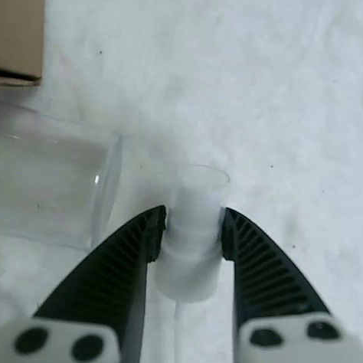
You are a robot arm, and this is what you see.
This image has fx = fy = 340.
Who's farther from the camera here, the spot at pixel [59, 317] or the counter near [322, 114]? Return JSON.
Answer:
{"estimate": "counter near [322, 114]"}
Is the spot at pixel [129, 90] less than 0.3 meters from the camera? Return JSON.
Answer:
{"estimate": true}
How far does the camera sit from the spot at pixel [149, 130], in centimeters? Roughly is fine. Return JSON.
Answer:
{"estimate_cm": 14}
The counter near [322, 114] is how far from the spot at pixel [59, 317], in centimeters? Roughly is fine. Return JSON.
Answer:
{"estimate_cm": 12}
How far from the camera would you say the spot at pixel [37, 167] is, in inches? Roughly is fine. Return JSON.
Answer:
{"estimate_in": 6}
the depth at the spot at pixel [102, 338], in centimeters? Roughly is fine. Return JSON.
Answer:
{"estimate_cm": 8}
